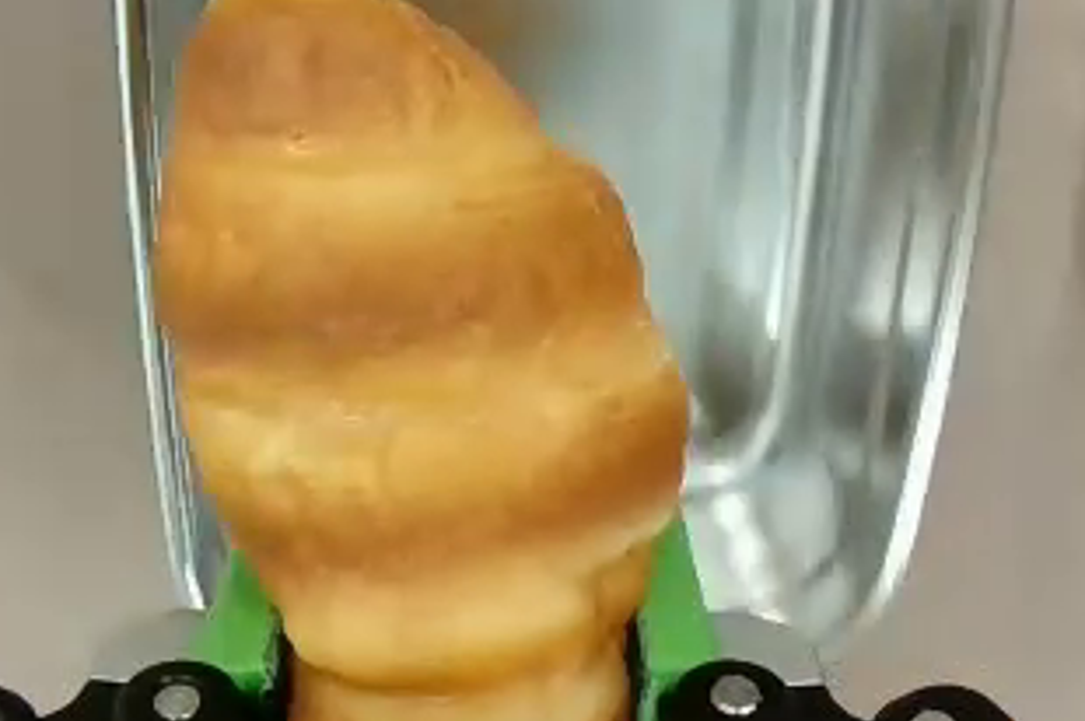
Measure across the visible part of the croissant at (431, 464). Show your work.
Real size: about 4.3 cm
Endpoints: (221, 515), (687, 403)
Size in the image = sqrt((687 - 221)^2 + (515 - 403)^2) = 479 px
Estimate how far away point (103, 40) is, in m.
0.231
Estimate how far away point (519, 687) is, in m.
0.105
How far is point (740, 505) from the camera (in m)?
0.248
